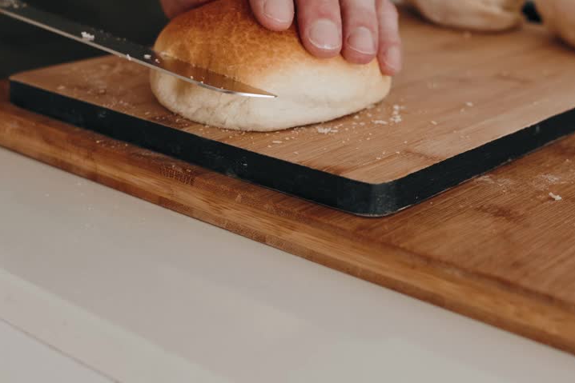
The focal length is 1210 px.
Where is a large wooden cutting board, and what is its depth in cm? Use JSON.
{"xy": [390, 137], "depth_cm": 69.2}
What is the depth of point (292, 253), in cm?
62.6
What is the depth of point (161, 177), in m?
0.67
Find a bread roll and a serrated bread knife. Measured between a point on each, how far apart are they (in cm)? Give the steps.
Bread roll: pixel (260, 69), depth ≈ 69.2 cm
Serrated bread knife: pixel (118, 45), depth ≈ 71.6 cm
Gap across the image ≈ 8.9 cm
Depth gap = 71.6 − 69.2 = 2.4 cm
Straight-line distance = √(gap across the image² + depth gap²) = √(8.9² + 2.4²) = 9.2 cm
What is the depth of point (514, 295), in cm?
56.2
